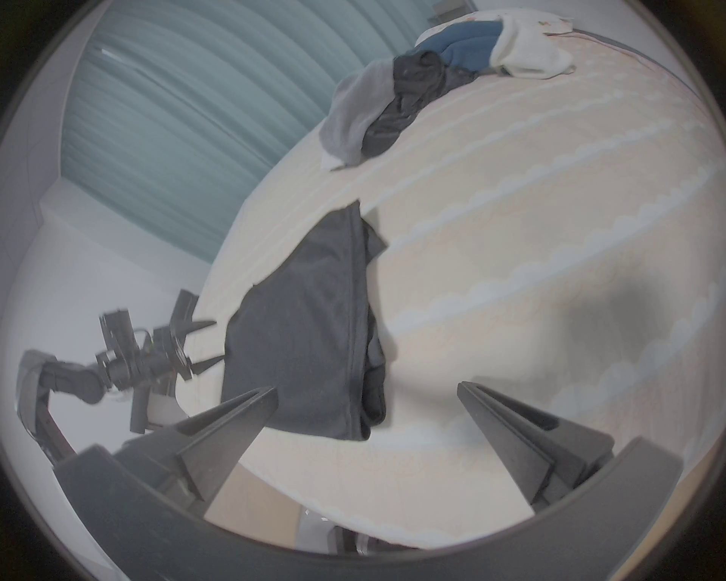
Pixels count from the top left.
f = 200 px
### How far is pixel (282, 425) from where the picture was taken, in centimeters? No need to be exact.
16

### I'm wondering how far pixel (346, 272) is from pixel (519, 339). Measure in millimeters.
142

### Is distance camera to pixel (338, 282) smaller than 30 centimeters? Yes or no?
yes

